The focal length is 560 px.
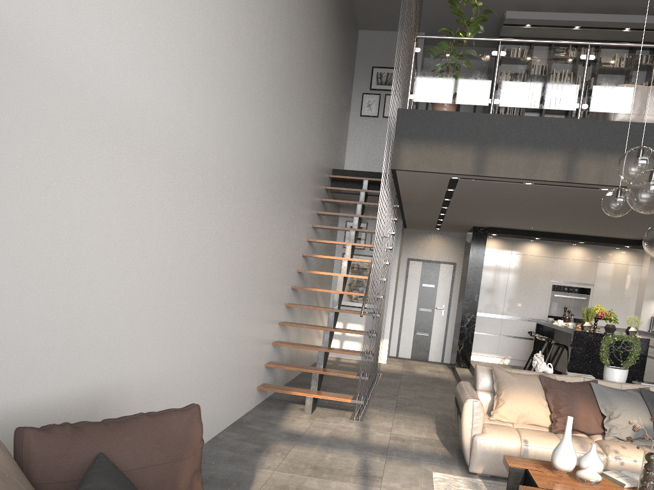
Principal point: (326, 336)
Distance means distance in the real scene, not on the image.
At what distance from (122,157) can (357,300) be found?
771 cm

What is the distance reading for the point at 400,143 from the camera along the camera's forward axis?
222 inches

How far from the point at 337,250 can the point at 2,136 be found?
28.0 feet

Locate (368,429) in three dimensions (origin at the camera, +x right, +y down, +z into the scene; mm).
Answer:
(418, 952, 5667)

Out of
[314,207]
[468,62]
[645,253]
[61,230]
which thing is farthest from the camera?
[645,253]

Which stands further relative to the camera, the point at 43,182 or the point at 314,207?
the point at 314,207

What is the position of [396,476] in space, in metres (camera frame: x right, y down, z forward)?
(0.55, 1.10, 4.37)

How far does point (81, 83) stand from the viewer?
2514 mm

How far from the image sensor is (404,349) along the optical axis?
11.6m

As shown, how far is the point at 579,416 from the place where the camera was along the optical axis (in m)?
4.78

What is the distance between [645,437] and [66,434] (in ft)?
10.6

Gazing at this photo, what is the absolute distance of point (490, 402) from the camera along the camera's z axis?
5219 millimetres

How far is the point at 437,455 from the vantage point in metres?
5.05

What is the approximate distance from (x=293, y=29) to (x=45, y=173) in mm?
4368

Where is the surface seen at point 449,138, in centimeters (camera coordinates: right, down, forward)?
(122, -197, 557)

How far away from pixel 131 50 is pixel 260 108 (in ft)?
7.54

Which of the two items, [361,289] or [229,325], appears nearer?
[229,325]

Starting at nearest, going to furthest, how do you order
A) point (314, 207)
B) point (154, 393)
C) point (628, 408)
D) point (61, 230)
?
point (61, 230) → point (154, 393) → point (628, 408) → point (314, 207)

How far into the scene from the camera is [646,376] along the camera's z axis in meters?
9.03

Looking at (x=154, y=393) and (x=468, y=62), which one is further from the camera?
(x=468, y=62)

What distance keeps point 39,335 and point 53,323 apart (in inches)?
4.0

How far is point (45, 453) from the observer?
1870 millimetres

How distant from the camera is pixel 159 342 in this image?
3.61 meters
